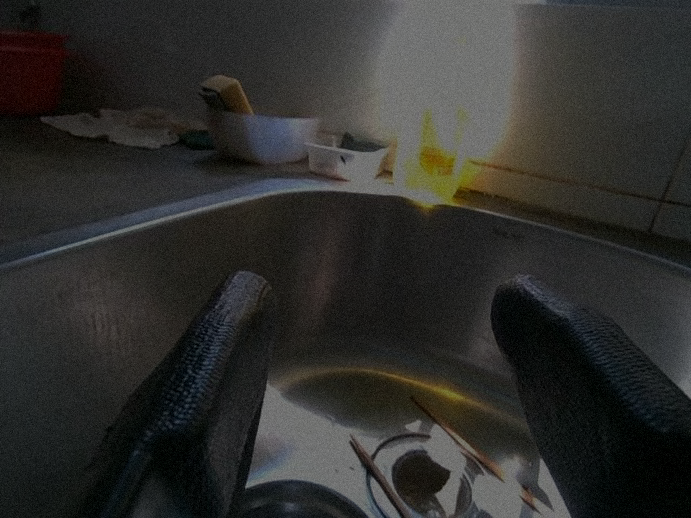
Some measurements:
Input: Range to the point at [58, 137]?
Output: 50.9 centimeters
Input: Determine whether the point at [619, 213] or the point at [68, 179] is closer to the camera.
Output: the point at [68, 179]
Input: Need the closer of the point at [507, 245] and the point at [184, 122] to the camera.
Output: the point at [507, 245]
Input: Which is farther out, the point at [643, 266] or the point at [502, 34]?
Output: the point at [502, 34]
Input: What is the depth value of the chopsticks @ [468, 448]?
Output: 40.2 centimeters
